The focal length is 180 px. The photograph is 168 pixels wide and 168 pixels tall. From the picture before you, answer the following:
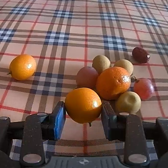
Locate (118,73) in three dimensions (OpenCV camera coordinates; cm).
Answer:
(4.0, -1.2, 20.7)

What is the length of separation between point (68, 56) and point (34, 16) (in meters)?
0.144

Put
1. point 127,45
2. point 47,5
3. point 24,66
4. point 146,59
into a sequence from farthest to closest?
1. point 47,5
2. point 127,45
3. point 146,59
4. point 24,66

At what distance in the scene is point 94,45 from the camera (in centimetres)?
29.3

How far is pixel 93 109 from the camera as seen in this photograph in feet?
0.453

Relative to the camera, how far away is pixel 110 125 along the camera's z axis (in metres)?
0.107

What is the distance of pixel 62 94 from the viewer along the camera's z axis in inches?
8.87

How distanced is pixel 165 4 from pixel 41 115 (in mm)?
507

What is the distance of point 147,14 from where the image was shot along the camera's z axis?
40.2 centimetres

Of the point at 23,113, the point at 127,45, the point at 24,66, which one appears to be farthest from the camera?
the point at 127,45

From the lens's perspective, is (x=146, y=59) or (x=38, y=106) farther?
(x=146, y=59)

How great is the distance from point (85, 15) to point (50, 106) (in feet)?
0.778

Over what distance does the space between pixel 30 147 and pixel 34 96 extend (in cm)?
15.1

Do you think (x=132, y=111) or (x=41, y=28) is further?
(x=41, y=28)

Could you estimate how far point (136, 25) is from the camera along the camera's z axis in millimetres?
354

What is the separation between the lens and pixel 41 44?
284mm

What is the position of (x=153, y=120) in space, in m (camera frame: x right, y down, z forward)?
(0.085, 0.047, 0.207)

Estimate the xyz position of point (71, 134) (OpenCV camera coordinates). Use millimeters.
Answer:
(-13, 54, 185)

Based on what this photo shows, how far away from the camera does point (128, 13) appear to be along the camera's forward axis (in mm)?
389

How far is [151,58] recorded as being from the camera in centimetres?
28.6

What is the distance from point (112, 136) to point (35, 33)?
0.252 metres

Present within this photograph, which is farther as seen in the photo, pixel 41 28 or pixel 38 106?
pixel 41 28

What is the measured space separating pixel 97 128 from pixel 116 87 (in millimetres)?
51
